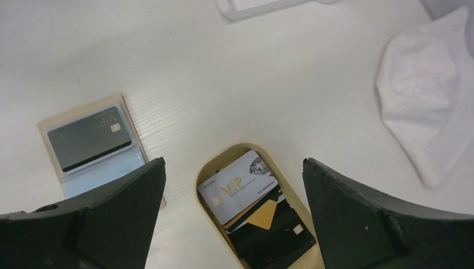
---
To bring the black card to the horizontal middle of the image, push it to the right.
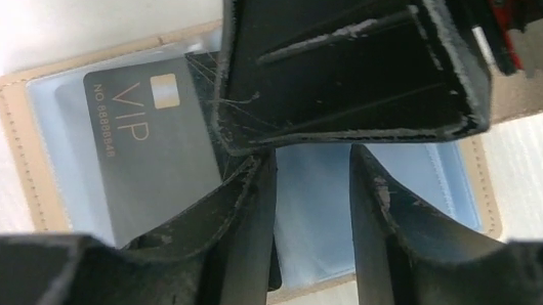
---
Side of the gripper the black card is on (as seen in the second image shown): left
